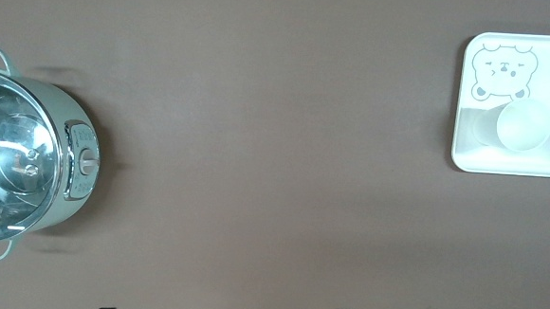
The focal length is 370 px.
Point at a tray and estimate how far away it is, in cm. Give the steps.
Position in the image: (470, 152)
Edge pixels: (500, 174), (507, 33)
Size in pixels = √((507 - 500)² + (174 - 33)²) = 141 px
Physical size ≈ 22.4 cm
Distance = focal length · physical size / size in pixels = 370 · 22.4 / 141 = 58.8 cm
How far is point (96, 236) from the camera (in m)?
0.66
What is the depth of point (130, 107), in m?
0.62
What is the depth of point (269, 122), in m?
0.62
